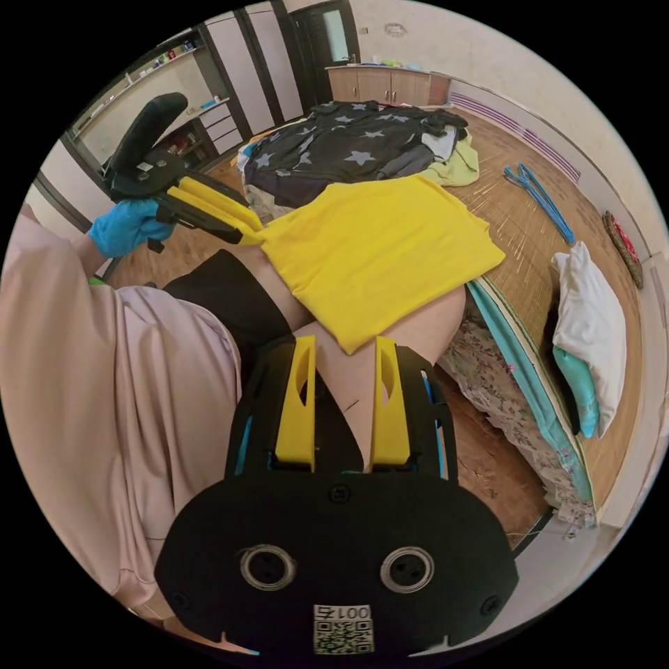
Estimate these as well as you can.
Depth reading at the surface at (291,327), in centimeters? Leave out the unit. 27.8
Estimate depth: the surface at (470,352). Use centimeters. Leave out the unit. 39.4
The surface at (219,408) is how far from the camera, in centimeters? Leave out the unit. 15.9
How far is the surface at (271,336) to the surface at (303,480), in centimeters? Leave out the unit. 22.4
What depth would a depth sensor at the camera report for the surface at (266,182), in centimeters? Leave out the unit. 45.1
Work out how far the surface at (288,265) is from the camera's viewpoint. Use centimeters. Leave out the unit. 23.1
